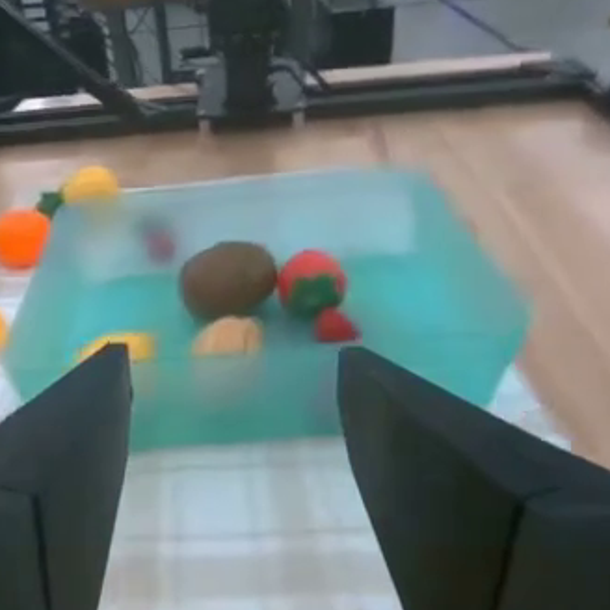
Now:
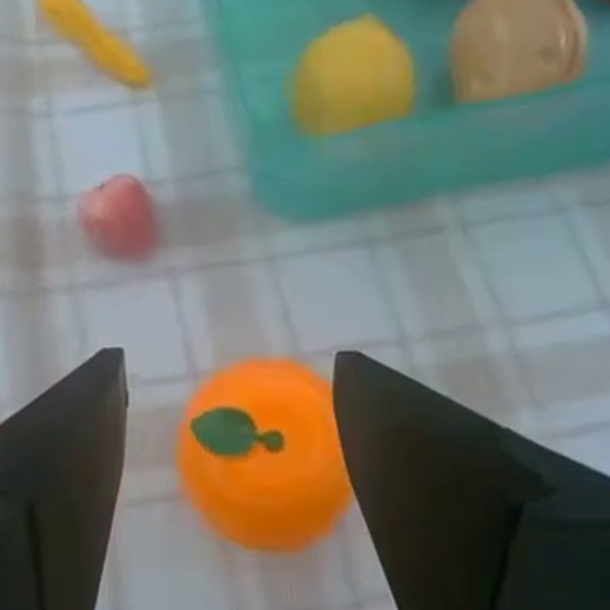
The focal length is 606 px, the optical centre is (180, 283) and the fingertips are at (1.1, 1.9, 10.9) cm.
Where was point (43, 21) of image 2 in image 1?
out of view
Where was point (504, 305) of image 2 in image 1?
[182, 526]
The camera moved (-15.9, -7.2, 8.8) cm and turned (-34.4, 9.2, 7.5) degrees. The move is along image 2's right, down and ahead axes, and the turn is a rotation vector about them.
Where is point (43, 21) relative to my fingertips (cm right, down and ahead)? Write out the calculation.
Same point in image 1: out of view, so can't triangulate
Estimated depth ~ 26.5 cm
Right of the camera = (x - centre x) * depth / focal length = (43 - 180) * 26.5 / 606 = -6.0 cm
Down from the camera = (y - centre y) * depth / focal length = (21 - 283) * 26.5 / 606 = -11.5 cm
Offset = (right, down, depth) - fingertips = (-6.0, -11.5, 26.5) - (1.1, 1.9, 10.9) = (-7.1, -13.4, 15.6) cm
Between the fingers? no
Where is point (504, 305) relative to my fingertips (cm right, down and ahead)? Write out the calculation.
Same point in image 1: (182, 526)
Lens distortion: small
With the camera's turn undone = (182, 526) rotated by (34.4, -9.2, -7.5) degrees = (90, 153)
Shift in x = 90 - 504 = -414 px
Pixels from centre = 90 - 180 = -90 px
Depth = (focal length * move right - pixels from centre * move ahead) / shift = (606 * (-15.9) - (-90) * 8.8) / (-414) = (-9635.4 - (-792)) / (-414) = -8843.4 / (-414) = 21.4 cm
Right of the camera ~ 11.6 cm
Down from the camera ~ 0.8 cm
Offset = (right, down, depth) - fingertips = (11.6, 0.8, 21.4) - (1.1, 1.9, 10.9) = (10.5, -1.1, 10.5) cm
Between the fingers? no
